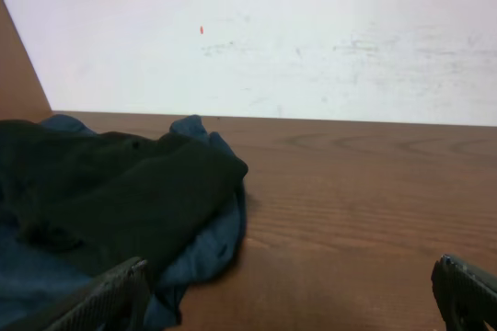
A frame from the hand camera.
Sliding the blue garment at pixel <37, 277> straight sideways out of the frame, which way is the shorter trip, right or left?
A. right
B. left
B.
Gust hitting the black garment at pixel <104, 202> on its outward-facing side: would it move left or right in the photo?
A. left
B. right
B.
